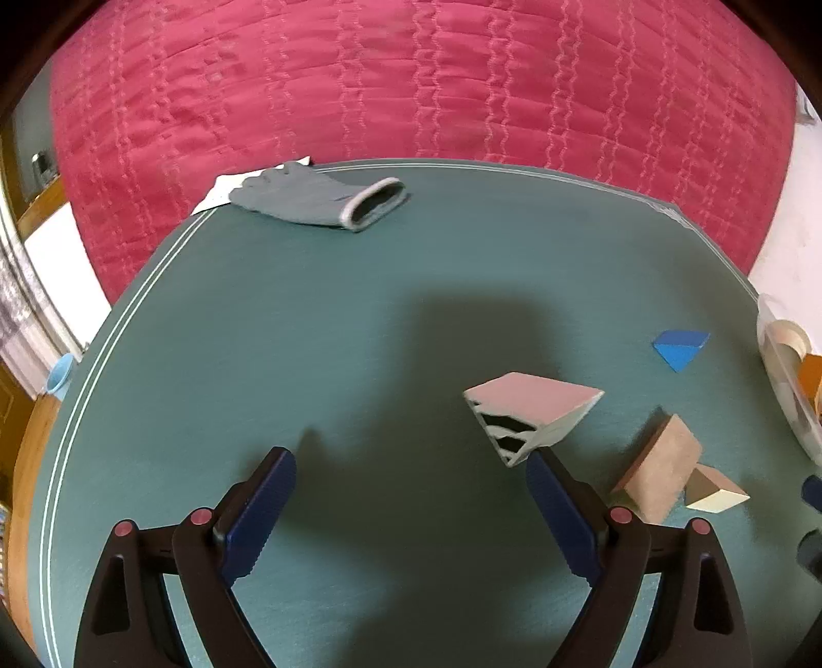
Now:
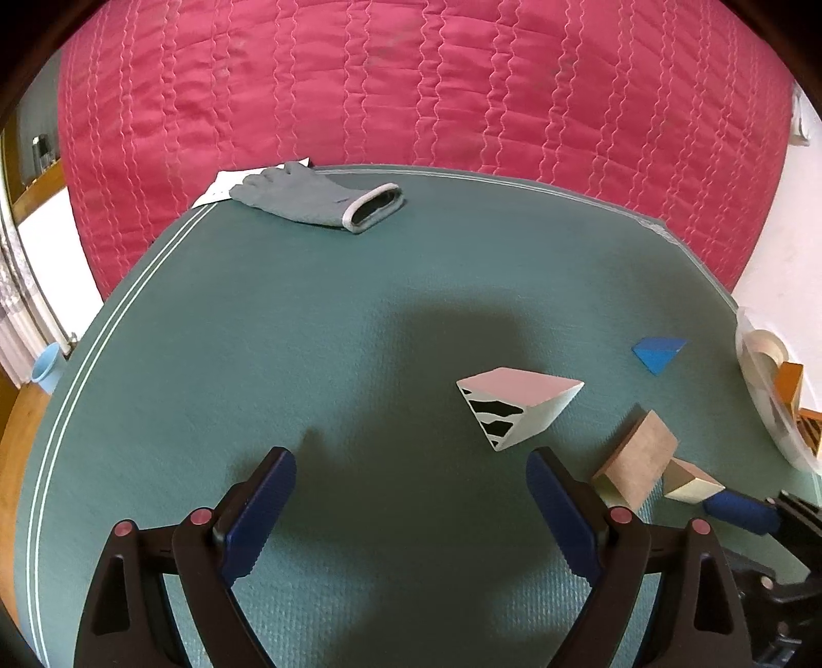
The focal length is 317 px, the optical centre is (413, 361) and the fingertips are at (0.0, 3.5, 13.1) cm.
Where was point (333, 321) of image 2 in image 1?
[331, 326]
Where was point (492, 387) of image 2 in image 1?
[503, 398]
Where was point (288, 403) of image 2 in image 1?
[288, 404]
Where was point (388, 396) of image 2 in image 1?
[389, 401]
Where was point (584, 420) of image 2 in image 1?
[601, 426]
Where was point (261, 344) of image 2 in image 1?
[257, 352]
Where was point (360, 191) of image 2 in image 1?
[360, 187]
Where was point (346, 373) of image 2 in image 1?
[346, 375]
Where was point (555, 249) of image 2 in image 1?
[565, 239]
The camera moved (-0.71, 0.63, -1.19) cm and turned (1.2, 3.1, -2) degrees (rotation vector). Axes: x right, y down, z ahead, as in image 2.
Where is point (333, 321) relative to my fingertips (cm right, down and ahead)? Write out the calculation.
Same point in image 1: (331, 326)
Lens distortion: small
With the camera's turn undone = (331, 326) rotated by (-1.2, -3.1, 2) degrees = (314, 329)
Parallax in x = 314 - 333 = -19 px
Pixels from centre = 314 - 413 = -99 px
Depth = (focal length * move right - pixels from centre * move ahead) / parallax = (317 * (-0.71) - (-99) * (-1.19)) / (-19) = (-225.07 - 117.81) / (-19) = -342.88 / (-19) = 18.0 cm
Right of the camera = (x - centre x) * depth / focal length = (333 - 413) * 18.0 / 317 = -4.5 cm
Down from the camera = (y - centre y) * depth / focal length = (321 - 361) * 18.0 / 317 = -2.3 cm
Offset = (right, down, depth) - fingertips = (-4.5, -2.3, 18.0) - (0.0, 3.5, 13.1) = (-4.5, -5.8, 4.9) cm
Between the fingers? no
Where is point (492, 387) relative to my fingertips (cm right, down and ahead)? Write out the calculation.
Same point in image 1: (503, 398)
Lens distortion: small
With the camera's turn undone = (503, 398) rotated by (-1.2, -3.1, 2) degrees = (484, 407)
Parallax in y = 407 - 387 = 20 px
Pixels from centre = 407 - 361 = 46 px
Depth = (focal length * move down - pixels from centre * move ahead) / parallax = (317 * 0.63 - 46 * (-1.19)) / 20 = (199.71 - (-54.74)) / 20 = 254.45 / 20 = 12.7 cm
Right of the camera = (x - centre x) * depth / focal length = (492 - 413) * 12.7 / 317 = 3.2 cm
Down from the camera = (y - centre y) * depth / focal length = (387 - 361) * 12.7 / 317 = 1.0 cm
Offset = (right, down, depth) - fingertips = (3.2, 1.0, 12.7) - (0.0, 3.5, 13.1) = (3.2, -2.5, -0.4) cm
Between the fingers? no
